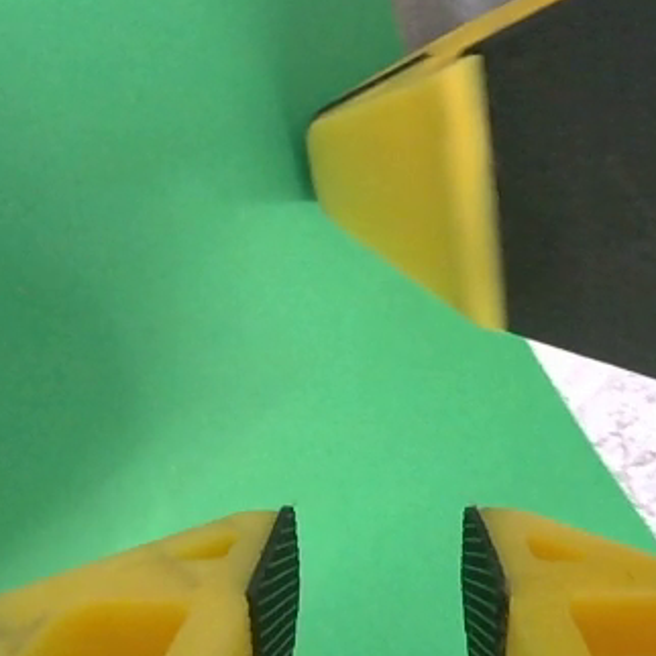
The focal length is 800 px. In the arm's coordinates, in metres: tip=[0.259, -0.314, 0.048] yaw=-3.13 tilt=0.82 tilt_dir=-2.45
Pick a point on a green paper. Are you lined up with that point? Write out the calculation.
Green paper: at (111, 341)
Where the gripper would land if lowered vertically: (233, 492)
Gap right in the picture ≈ -0.019 m
Gap up in the picture ≈ 0.023 m
Picture right, in the arm's axes = (cos(yaw), sin(yaw)) = (cos(-3.13), sin(-3.13)) = (-1.000, -0.012)
Picture up, in the arm's axes = (-sin(yaw), cos(yaw)) = (0.012, -1.000)
Move = gap right × picture right + gap up × picture up = -0.019 × (-1.000, -0.012) + 0.023 × (0.012, -1.000) = (0.019, -0.023) m
Target = tip + move = (0.259, -0.314) + (0.019, -0.023) = (0.278, -0.337) m
Length of the move = √(0.019² + (-0.023)²) = 0.030 m
Lined up (within 0.02 m)? 0.030 ≥ 0.02, so no
